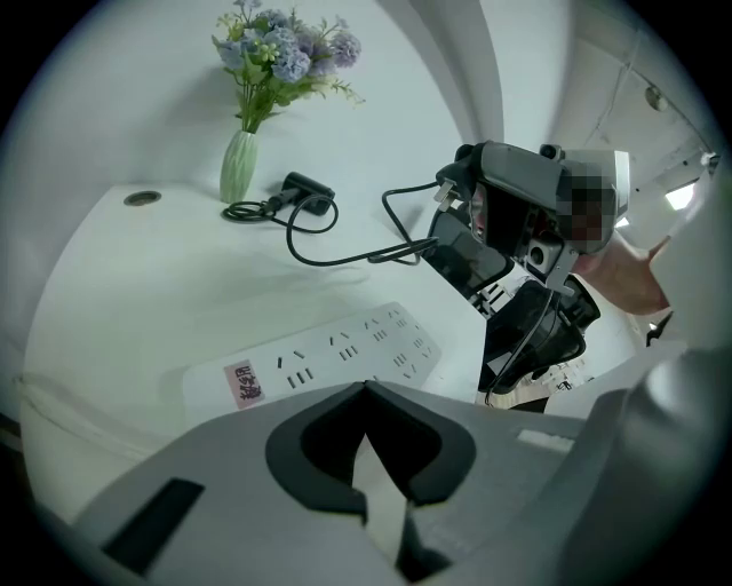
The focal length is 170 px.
The nearer to the camera, of pixel (321, 205) and the power strip @ (333, 350), is the power strip @ (333, 350).
The camera is separated from pixel (511, 267) by seven hundred twenty-three millimetres.
Along the camera's viewing axis, pixel (434, 263) is one thousand fifty-eight millimetres out.
Looking at pixel (261, 323) and pixel (297, 195), the camera sits closer to pixel (261, 323).
